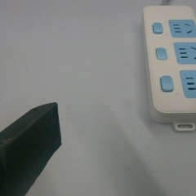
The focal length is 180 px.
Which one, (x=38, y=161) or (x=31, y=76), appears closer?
(x=38, y=161)

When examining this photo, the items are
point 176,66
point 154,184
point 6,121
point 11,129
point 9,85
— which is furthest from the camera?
point 9,85

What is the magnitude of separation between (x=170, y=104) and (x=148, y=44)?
0.082 m

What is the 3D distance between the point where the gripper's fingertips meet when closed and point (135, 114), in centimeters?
8.3

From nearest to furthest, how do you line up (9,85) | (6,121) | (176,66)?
1. (176,66)
2. (6,121)
3. (9,85)

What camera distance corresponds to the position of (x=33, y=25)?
291 mm

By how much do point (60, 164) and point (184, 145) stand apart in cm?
12.1

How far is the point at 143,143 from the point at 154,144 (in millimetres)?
12

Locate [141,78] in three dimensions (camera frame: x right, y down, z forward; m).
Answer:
(0.054, -0.025, 0.214)

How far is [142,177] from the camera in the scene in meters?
0.158

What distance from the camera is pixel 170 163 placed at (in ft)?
0.524

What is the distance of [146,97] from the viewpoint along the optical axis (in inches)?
7.85

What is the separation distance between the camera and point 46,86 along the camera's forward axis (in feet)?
0.744

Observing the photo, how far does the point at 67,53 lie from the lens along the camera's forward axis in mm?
251

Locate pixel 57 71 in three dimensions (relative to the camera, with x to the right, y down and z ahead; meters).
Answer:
(-0.050, -0.034, 0.237)

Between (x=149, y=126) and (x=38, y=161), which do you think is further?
(x=149, y=126)

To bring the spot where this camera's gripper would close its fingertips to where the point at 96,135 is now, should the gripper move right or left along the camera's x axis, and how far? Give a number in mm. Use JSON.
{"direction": "left", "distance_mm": 28}

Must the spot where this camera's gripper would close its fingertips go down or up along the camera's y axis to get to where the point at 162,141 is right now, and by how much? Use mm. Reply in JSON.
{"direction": "down", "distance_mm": 38}

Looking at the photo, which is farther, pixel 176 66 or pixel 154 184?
pixel 176 66

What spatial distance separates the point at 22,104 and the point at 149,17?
190mm

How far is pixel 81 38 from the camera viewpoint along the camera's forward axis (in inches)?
10.35

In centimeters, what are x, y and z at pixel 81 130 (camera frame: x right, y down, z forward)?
(-1.7, 3.4, 19.1)

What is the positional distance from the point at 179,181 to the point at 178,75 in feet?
0.338

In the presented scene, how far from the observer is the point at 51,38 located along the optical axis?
0.891 ft

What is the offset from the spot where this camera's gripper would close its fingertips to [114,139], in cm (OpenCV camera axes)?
(-1.0, 3.6, 7.1)

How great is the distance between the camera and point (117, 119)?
19.1 cm

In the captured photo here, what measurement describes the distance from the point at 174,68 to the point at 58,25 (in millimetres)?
192
